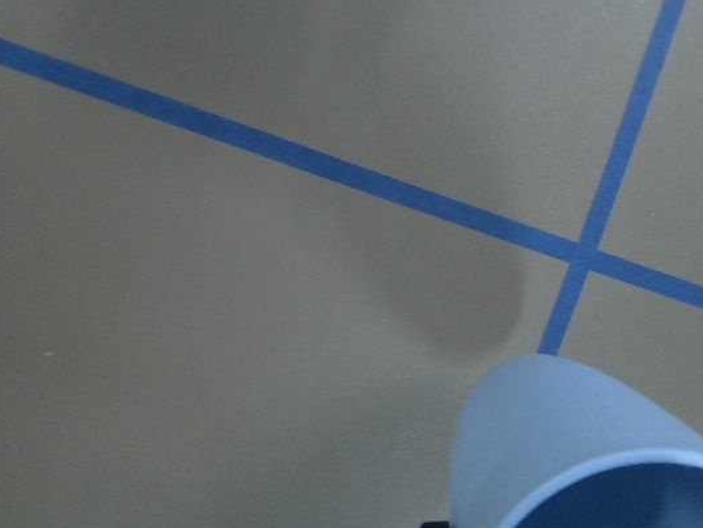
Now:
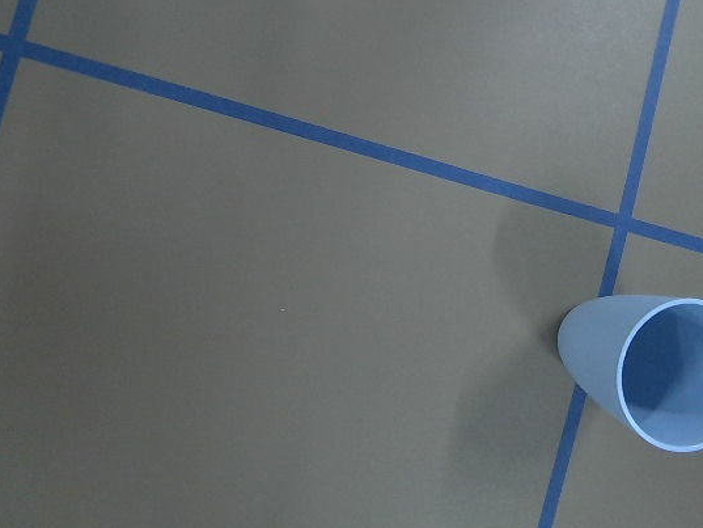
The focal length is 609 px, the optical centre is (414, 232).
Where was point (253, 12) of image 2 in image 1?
out of view
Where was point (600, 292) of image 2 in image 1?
[539, 350]
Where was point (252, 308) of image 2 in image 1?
[7, 347]
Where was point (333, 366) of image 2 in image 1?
[128, 435]
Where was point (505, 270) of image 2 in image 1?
[397, 314]
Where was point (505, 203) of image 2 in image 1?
[405, 216]
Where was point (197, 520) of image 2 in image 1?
out of view
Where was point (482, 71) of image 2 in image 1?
[382, 8]
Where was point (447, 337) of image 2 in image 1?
[301, 405]
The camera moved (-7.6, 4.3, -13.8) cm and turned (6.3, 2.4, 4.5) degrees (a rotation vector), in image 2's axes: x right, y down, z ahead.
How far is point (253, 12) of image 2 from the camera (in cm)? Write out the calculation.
Same point in image 1: out of view, so can't triangulate
Estimated depth ~ 38.1 cm
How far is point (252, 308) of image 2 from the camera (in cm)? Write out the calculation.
Same point in image 1: (7, 347)
Lens distortion: small
Corrected for the turn = (7, 347) rotated by (-6.3, -2.4, -4.5) degrees = (-31, 458)
Shift in x = -31 - 252 = -283 px
Pixels from centre = -31 - 414 = -445 px
Depth = (focal length * move right - pixels from centre * move ahead) / shift = (609 * (-7.6) - (-445) * (-13.8)) / (-283) = (-4628.4 - 6141) / (-283) = -10769.4 / (-283) = 38.1 cm
